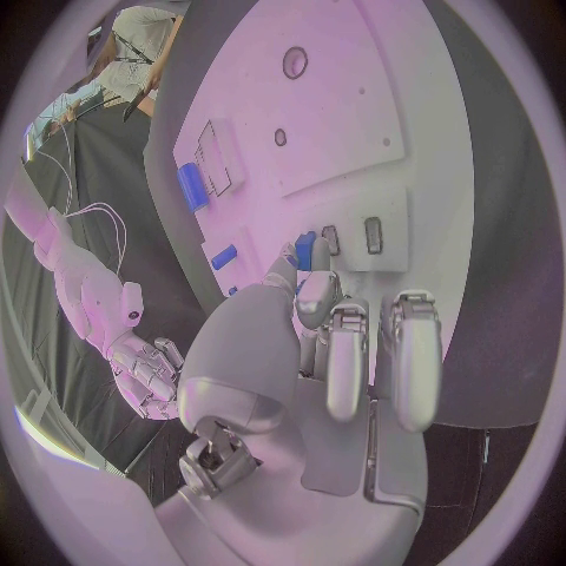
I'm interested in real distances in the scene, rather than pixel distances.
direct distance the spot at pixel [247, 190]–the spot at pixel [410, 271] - 0.178 m.
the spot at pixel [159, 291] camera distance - 0.857 m.
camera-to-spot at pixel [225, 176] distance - 0.152 m.
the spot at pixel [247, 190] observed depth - 0.171 m.
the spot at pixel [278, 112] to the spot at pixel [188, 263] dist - 0.500 m.
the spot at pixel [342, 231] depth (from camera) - 0.122 m.
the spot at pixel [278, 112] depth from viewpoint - 0.102 m.
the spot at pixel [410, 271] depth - 0.105 m.
